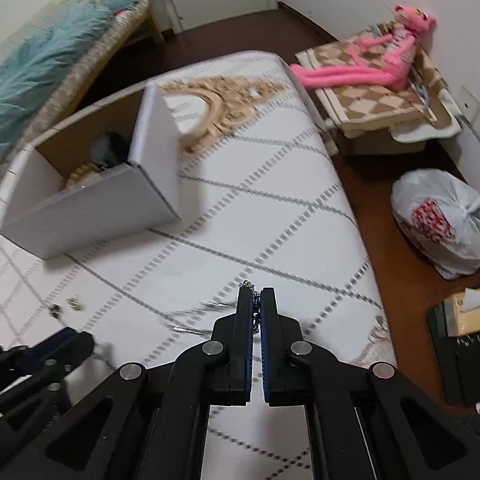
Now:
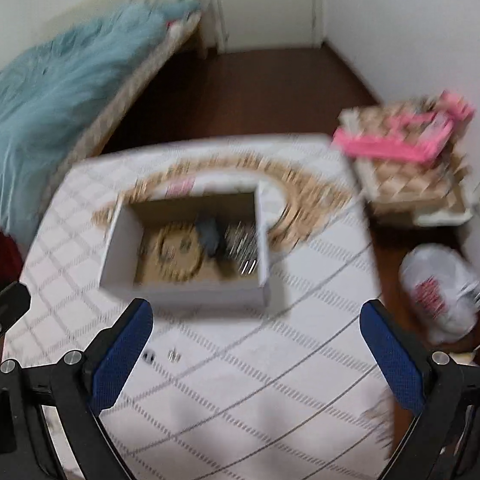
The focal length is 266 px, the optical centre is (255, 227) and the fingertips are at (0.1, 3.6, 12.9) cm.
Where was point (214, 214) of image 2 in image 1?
[110, 131]
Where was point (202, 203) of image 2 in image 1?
[100, 123]
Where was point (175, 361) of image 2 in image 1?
[77, 309]
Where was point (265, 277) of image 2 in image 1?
[147, 160]
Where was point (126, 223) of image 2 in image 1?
[34, 170]
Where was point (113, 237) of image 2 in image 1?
[19, 184]
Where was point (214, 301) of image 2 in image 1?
[111, 222]
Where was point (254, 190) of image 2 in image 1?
[146, 87]
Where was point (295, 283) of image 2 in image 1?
[215, 185]
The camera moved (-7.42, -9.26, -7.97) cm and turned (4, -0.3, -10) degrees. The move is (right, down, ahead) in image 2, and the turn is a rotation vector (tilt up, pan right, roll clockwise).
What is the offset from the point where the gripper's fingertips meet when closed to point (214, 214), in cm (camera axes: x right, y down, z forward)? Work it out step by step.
In image 1: (110, 131)
Lens distortion: too large to triangulate
Depth by eye: about 33.5 cm
Right of the camera: about -5.3 cm
Down from the camera: about -1.7 cm
From the fingertips = (right, down, depth) - fingertips = (-5.3, -1.7, 33.5) - (0.1, 3.6, 12.9) = (-5.4, -5.3, 20.6) cm
If I closed now, would that point be between the fingertips? no
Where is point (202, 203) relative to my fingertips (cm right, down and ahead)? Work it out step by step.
In image 1: (100, 123)
Lens distortion: too large to triangulate
Depth by eye: about 32.1 cm
Right of the camera: about -6.6 cm
Down from the camera: about -2.9 cm
From the fingertips = (right, down, depth) - fingertips = (-6.6, -2.9, 32.1) - (0.1, 3.6, 12.9) = (-6.7, -6.5, 19.2) cm
If I closed now, would that point be between the fingertips? no
